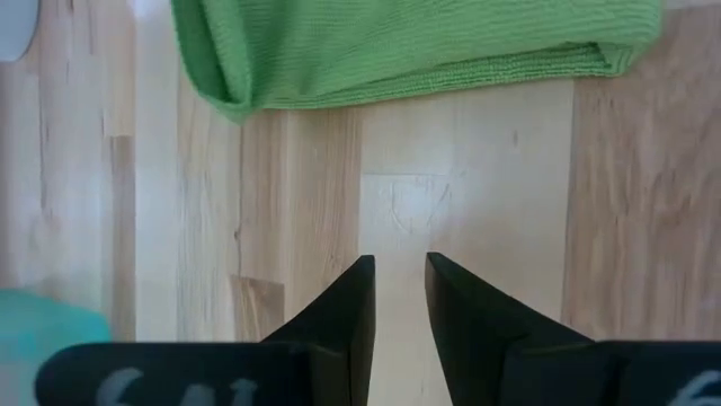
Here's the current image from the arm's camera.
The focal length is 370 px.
[INFO] pixel <331, 239> camera distance: 19.3 cm.
[INFO] depth to pixel <246, 185>: 21.7 cm.
[INFO] distance between pixel <26, 204> and pixel <246, 185>: 26.5 cm.
[INFO] depth at pixel <26, 204>: 33.1 cm.
[INFO] 3D distance between pixel <331, 239> and pixel <259, 45>: 10.0 cm.
